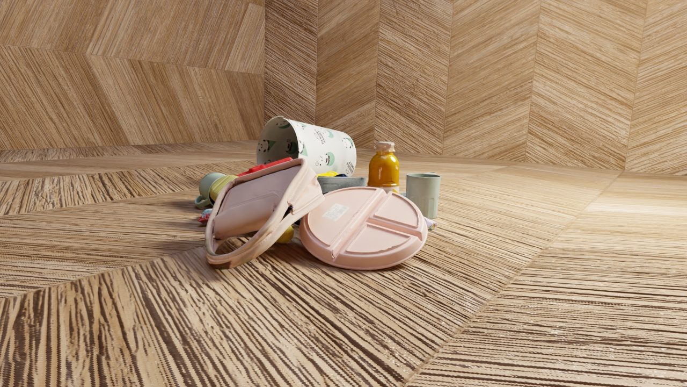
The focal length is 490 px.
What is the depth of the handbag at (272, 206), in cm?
83.2
